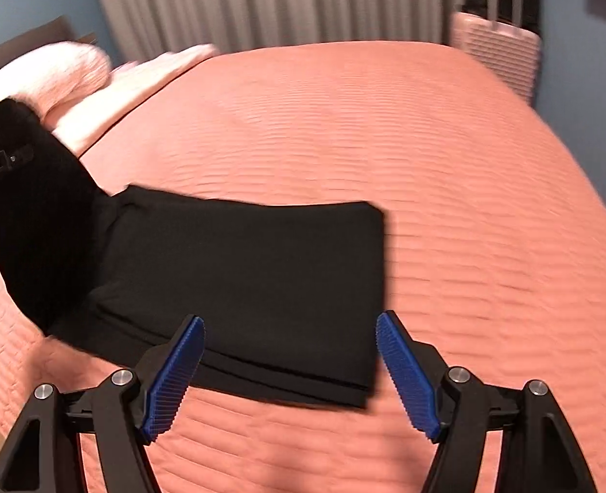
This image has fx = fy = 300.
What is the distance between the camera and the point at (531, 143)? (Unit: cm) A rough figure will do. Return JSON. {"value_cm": 41}
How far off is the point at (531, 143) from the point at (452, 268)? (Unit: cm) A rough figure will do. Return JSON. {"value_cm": 38}
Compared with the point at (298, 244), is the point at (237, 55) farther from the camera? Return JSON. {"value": true}
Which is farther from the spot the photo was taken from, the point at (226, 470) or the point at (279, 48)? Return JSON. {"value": "point at (279, 48)"}
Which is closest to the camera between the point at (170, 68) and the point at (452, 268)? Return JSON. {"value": "point at (452, 268)"}
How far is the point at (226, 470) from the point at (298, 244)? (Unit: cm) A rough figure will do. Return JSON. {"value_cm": 22}
